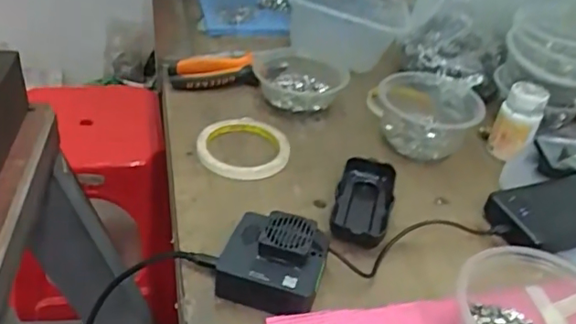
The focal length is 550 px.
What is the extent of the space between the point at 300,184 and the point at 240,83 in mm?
191

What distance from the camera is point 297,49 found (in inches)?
28.67

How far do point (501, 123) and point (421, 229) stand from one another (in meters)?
0.189

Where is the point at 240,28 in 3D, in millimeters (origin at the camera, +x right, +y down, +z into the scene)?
(-72, -198, 818)

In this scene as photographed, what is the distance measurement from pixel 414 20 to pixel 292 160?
30.5 cm

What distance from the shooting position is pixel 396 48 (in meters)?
0.735

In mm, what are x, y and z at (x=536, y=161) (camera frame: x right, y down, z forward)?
(276, -1, 610)

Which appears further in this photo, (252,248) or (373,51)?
(373,51)

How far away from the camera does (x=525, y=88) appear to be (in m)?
0.596

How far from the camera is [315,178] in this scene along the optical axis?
557mm

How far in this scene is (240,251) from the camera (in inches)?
17.06

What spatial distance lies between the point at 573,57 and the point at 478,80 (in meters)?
0.115

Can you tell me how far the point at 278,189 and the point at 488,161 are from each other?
0.802 feet

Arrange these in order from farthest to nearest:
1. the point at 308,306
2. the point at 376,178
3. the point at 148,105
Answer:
1. the point at 148,105
2. the point at 376,178
3. the point at 308,306

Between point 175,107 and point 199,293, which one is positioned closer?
point 199,293

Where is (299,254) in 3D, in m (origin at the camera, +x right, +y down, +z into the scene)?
(0.009, 0.072, 0.426)

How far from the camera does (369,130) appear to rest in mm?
651

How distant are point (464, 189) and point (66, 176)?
0.495 m

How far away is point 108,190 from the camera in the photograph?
0.981m

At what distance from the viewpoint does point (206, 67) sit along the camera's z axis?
66.5cm

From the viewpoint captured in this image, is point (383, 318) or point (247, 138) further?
point (247, 138)

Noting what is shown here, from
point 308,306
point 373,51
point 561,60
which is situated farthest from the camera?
point 373,51

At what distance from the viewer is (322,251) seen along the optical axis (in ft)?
1.444
